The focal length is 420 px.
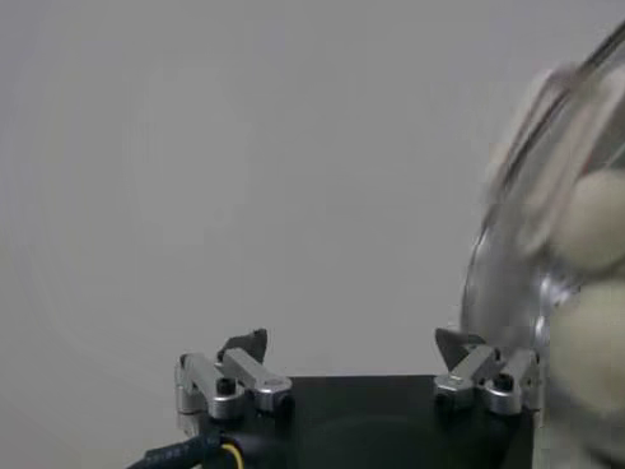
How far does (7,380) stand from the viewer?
59.2 centimetres

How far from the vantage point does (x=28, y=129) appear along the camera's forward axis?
59.7 cm

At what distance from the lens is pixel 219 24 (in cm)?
58.7

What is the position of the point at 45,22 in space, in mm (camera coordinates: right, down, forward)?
(-370, -293, 593)

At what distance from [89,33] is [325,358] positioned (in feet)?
1.837

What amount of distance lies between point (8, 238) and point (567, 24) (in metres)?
0.828

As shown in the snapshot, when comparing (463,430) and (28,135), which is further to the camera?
(28,135)

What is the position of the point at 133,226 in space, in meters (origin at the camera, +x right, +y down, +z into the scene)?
(-0.249, -0.011, 0.591)

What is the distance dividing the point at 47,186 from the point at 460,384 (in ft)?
2.055

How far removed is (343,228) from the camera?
582 millimetres

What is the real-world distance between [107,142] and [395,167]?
402mm

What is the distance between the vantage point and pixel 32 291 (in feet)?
1.946

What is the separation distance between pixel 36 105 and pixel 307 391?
24.54 inches

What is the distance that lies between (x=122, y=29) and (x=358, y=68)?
1.089 ft

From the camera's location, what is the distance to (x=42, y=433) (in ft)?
1.957

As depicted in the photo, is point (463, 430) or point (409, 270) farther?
point (409, 270)

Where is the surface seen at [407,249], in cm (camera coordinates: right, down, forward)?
(13.3, 2.1, 58.2)

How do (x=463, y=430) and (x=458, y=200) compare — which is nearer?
(x=463, y=430)

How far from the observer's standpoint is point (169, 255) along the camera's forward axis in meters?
0.589

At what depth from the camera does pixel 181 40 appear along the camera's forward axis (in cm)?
59.0

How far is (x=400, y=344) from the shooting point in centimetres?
58.9
